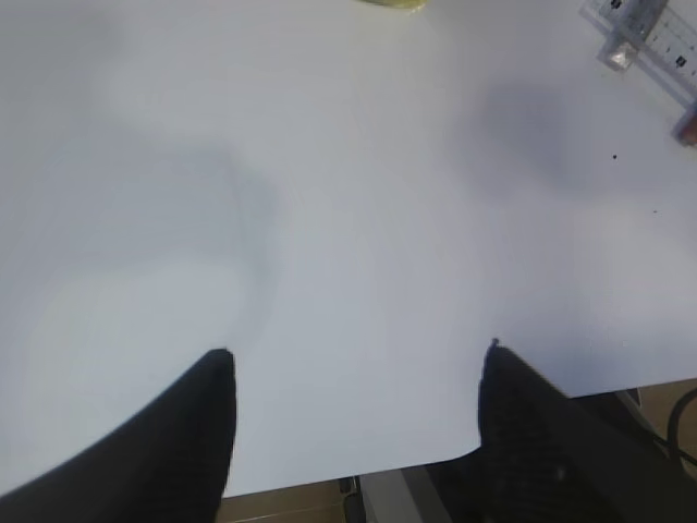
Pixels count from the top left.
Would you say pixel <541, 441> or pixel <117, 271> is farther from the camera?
pixel <117, 271>

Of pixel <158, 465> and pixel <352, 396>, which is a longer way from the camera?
pixel <352, 396>

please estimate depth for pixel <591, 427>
about 9 cm

